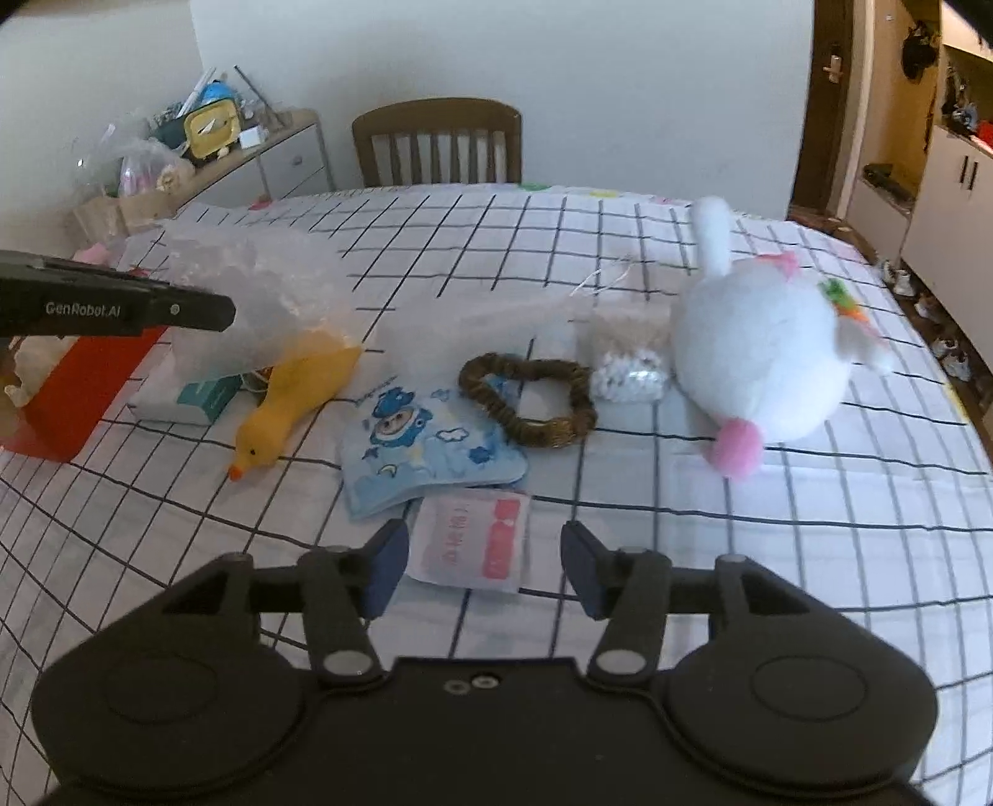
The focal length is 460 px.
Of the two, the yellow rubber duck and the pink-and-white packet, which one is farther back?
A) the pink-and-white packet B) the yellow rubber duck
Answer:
B
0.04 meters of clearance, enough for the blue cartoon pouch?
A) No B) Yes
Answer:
A
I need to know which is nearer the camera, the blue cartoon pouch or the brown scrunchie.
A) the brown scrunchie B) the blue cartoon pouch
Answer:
B
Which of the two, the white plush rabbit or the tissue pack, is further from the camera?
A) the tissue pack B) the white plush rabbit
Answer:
A
